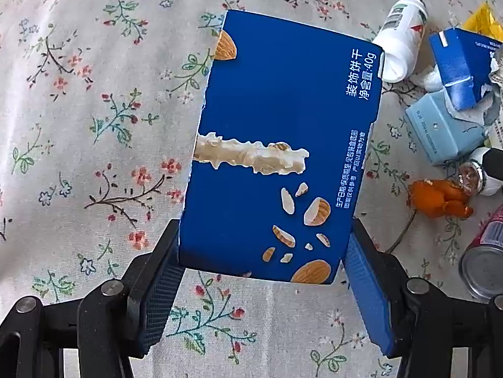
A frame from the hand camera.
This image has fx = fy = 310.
Moving the bottle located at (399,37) toward the blue box located at (297,95): is that a move to the left or to the right in this view?
Left
How does the blue box located at (297,95) compare with the bottle in distance from the camera? Answer farther or closer.
Closer
In the robot's view, is the blue box located at (297,95) wider than 10 cm? Reply YES or NO.
NO
